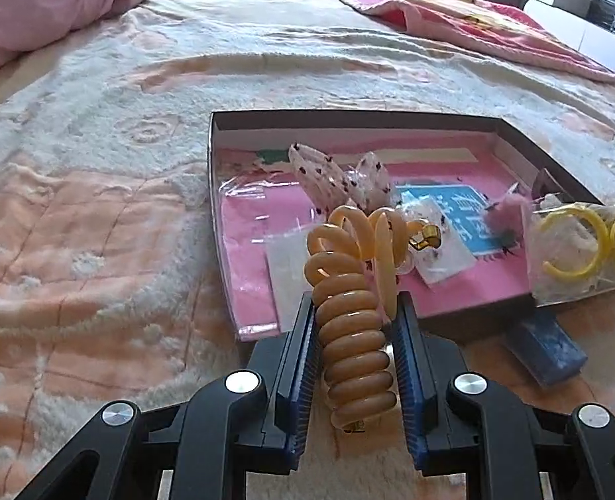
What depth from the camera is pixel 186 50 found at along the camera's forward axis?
0.538m

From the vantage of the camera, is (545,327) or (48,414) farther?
(545,327)

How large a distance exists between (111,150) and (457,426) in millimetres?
363

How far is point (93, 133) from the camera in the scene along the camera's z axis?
35.6cm

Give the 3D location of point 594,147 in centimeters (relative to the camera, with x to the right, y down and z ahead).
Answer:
(40.4, -13.8, 46.1)

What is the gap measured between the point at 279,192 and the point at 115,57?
39.6 cm

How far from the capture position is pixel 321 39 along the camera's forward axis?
62.6cm

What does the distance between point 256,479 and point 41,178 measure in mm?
295

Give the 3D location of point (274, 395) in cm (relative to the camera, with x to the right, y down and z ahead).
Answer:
(-0.7, 3.1, 8.2)

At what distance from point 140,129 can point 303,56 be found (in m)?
0.259

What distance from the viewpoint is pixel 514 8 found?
1.306m

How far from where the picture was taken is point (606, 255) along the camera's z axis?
147 millimetres

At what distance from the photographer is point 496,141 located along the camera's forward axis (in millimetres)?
394

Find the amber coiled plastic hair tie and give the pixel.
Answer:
(355, 310)

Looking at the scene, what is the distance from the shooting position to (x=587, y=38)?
4.977 ft

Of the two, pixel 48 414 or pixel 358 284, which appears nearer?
pixel 358 284

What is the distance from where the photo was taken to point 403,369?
0.301 feet

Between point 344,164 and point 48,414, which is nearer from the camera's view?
point 48,414
